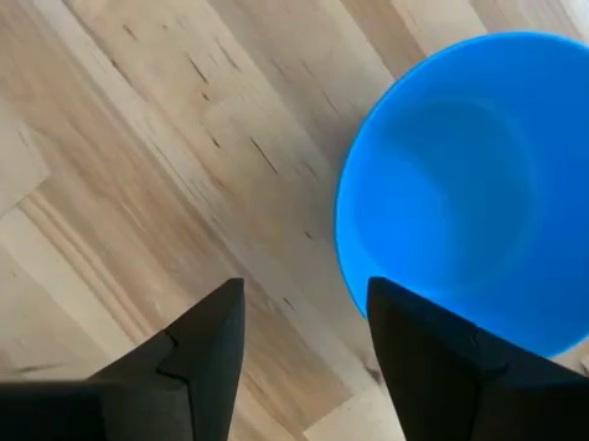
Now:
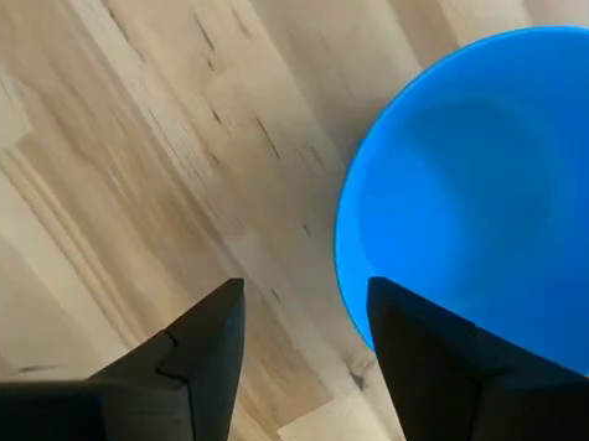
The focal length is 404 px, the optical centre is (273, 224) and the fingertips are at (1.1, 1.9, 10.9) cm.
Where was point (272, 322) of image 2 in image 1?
[286, 327]
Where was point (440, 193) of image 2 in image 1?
[428, 191]
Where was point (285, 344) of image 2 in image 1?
[302, 348]
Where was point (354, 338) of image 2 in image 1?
[366, 337]
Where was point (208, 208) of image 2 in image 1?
[218, 228]
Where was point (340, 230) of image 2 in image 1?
[340, 231]
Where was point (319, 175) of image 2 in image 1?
[315, 186]
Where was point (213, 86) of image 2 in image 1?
[210, 115]
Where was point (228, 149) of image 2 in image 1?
[230, 172]
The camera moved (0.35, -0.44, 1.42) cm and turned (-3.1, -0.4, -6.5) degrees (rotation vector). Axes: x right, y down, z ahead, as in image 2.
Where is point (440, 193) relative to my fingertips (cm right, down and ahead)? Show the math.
Match in image 1: (428, 191)
Lens distortion: small
Without the rotation = (428, 191) rotated by (3.1, 0.4, 6.5) degrees = (436, 187)
Shift in y = 187 - 193 = -6 px, too small to triangulate
Depth by eye ~ 17.2 cm
Right of the camera = (x - centre x) * depth / focal length = (440 - 273) * 17.2 / 404 = 7.1 cm
Down from the camera = (y - centre y) * depth / focal length = (193 - 224) * 17.2 / 404 = -1.3 cm
Offset = (right, down, depth) - fingertips = (7.1, -1.3, 17.2) - (1.1, 1.9, 10.9) = (6.0, -3.2, 6.3) cm
Between the fingers? no
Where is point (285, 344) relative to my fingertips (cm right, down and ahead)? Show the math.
Match in image 1: (302, 348)
Lens distortion: small
Without the rotation = (302, 348) rotated by (3.1, 0.4, 6.5) degrees = (292, 327)
Shift in y = 327 - 344 = -17 px
Pixels from centre = 327 - 224 = 103 px
Depth = (focal length * move down - pixels from centre * move ahead) / shift = (404 * (-0.44) - 103 * 1.42) / (-17) = (-177.76 - 146.26) / (-17) = -324.02 / (-17) = 19.1 cm
Right of the camera = (x - centre x) * depth / focal length = (285 - 273) * 19.1 / 404 = 0.6 cm
Down from the camera = (y - centre y) * depth / focal length = (344 - 224) * 19.1 / 404 = 5.7 cm
Offset = (right, down, depth) - fingertips = (0.6, 5.7, 19.1) - (1.1, 1.9, 10.9) = (-0.5, 3.8, 8.2) cm
Between the fingers? no
